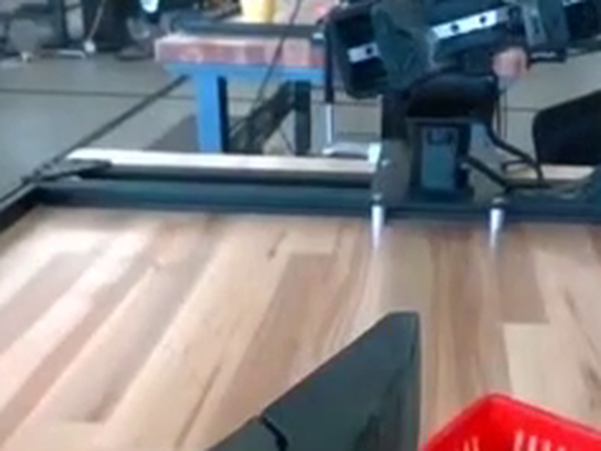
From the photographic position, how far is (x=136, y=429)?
0.466 m

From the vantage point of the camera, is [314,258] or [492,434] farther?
[314,258]

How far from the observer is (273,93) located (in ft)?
6.184

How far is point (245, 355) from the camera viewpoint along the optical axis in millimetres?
537

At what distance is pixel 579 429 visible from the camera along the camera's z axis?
0.344 metres

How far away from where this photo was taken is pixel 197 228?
2.479ft

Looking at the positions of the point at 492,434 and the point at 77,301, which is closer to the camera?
the point at 492,434

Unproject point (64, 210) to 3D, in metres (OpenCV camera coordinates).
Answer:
(-0.206, -0.014, 0.805)

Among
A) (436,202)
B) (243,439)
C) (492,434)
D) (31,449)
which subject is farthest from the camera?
(436,202)

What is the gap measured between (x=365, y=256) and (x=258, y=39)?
1.123 m

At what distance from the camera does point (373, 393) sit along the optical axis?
0.272ft

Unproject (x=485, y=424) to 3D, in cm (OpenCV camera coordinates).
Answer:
(8.3, 8.9, 36.3)

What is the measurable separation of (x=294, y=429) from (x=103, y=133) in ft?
11.476

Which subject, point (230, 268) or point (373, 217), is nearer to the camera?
point (230, 268)

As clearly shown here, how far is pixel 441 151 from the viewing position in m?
0.734

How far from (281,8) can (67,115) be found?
7.302ft

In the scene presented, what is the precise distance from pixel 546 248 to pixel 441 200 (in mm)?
110

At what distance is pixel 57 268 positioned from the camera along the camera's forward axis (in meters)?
0.678

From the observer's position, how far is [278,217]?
770 millimetres

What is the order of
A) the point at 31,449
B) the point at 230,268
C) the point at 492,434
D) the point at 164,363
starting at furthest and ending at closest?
the point at 230,268
the point at 164,363
the point at 31,449
the point at 492,434

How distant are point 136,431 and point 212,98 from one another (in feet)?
4.379

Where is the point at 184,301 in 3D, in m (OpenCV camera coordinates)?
(-0.078, 0.054, 0.614)

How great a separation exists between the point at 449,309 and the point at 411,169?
212 mm
